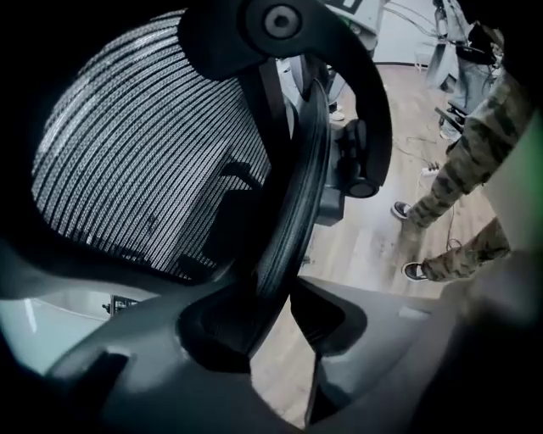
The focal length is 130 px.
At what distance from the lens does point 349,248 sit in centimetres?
79.7

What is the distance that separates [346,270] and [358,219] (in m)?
0.37

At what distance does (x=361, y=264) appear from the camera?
0.72m

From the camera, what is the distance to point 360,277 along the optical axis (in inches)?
27.63

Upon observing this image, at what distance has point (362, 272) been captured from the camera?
70.5cm

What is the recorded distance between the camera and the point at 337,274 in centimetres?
78.4

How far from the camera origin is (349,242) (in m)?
0.81

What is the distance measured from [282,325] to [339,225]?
2.701 feet

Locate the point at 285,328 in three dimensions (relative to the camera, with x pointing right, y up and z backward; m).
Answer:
(0.089, -0.766, -0.696)

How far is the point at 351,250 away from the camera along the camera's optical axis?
78.8 cm

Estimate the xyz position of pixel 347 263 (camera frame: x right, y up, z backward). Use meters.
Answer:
(0.514, -0.329, -0.774)

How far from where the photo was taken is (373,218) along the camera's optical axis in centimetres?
77.7

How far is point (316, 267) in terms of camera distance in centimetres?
86.4

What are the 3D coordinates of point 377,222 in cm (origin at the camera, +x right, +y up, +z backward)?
(74.6, -5.1, -75.5)

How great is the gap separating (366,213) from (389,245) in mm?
276

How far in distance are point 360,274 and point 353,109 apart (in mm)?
1888

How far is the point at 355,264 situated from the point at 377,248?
0.18 metres
